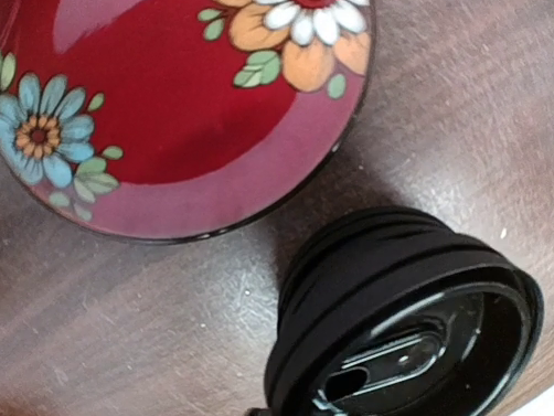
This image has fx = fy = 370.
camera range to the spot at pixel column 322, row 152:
13.1 cm
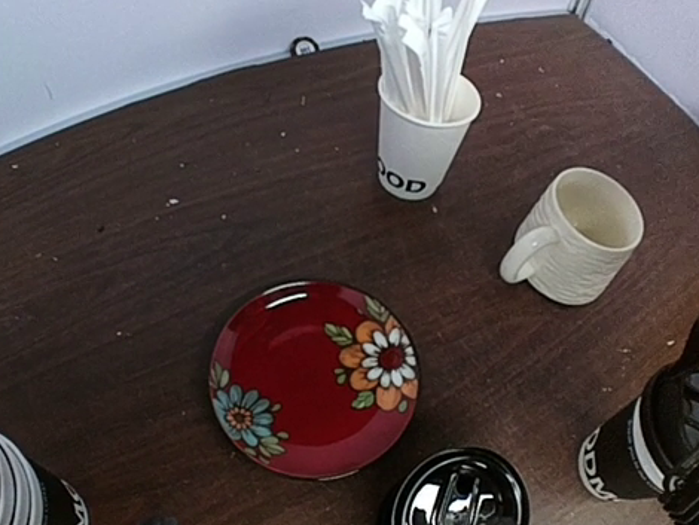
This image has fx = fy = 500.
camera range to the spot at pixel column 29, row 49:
44.1 cm
